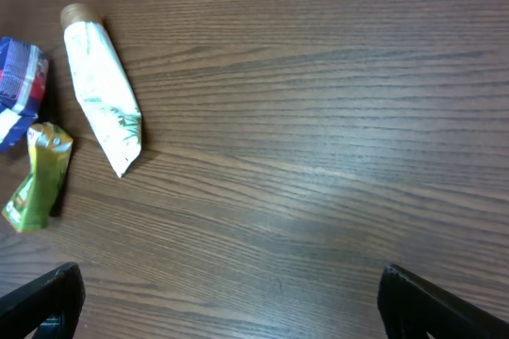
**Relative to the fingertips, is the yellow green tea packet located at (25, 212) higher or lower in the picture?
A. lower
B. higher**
B.

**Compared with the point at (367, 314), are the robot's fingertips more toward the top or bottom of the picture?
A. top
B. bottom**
A.

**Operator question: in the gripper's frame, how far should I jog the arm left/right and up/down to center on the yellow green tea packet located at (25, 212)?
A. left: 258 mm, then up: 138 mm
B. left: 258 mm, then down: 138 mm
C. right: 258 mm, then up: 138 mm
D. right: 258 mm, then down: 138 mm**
B.

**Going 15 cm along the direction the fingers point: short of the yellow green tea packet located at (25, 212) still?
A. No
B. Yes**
B.

